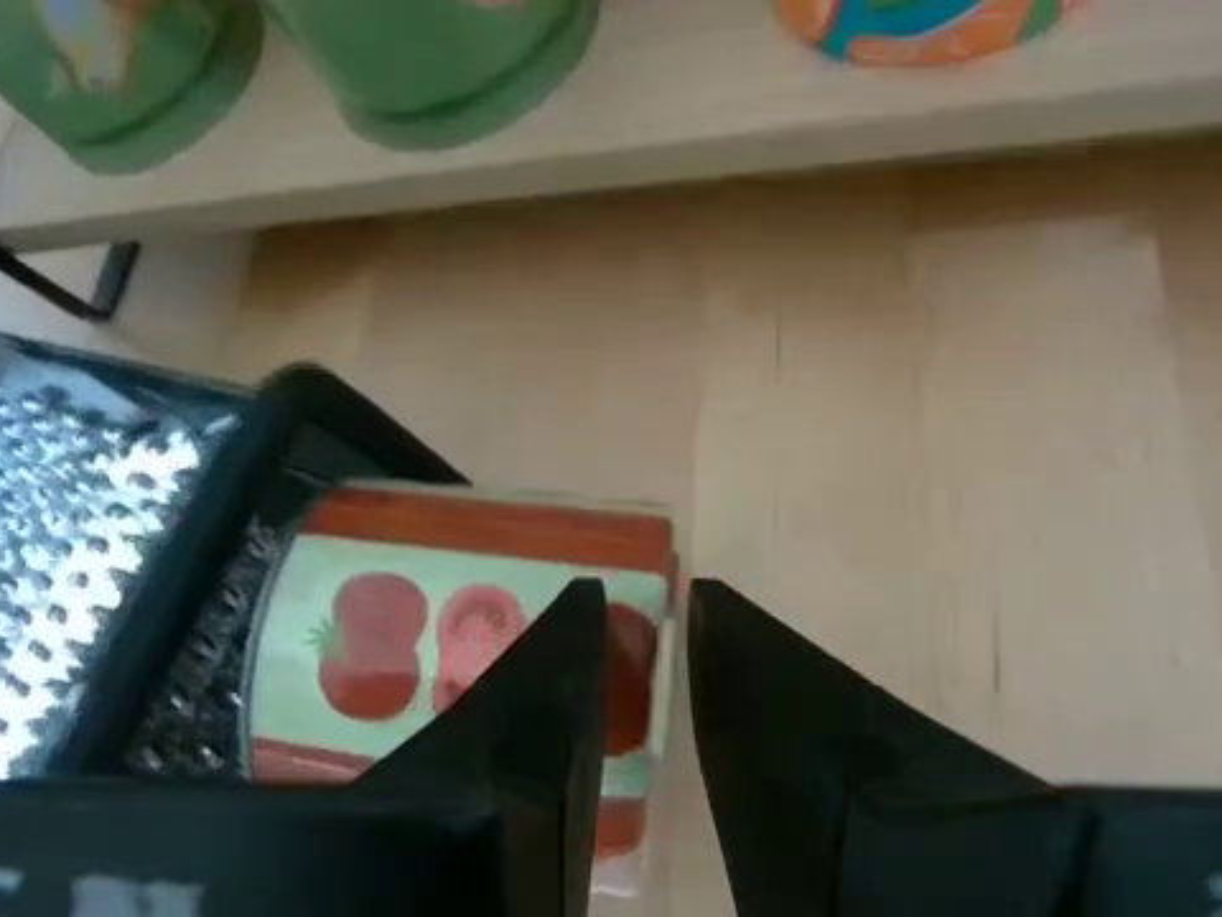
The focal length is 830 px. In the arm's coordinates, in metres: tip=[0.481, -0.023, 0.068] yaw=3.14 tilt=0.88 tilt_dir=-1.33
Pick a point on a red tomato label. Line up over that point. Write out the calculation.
Red tomato label: at (469, 648)
Spot straight below the gripper: (645, 616)
Offset right in the image ≈ -0.025 m
Offset up in the image ≈ -0.003 m
Image right, in the arm's axes = (cos(yaw), sin(yaw)) = (cos(3.14), sin(3.14)) = (-1.000, 0.002)
Image up, in the arm's axes = (-sin(yaw), cos(yaw)) = (-0.002, -1.000)
Move = offset right × image right + offset up × image up = -0.025 × (-1.000, 0.002) + (-0.003) × (-0.002, -1.000) = (0.025, 0.003) m
New position = tip + move = (0.481, -0.023) + (0.025, 0.003) = (0.506, -0.020) m
Distance to move = √(0.025² + 0.003²) = 0.025 m
Lined up before the move (within 0.02 m)? 0.025 ≥ 0.02, so no
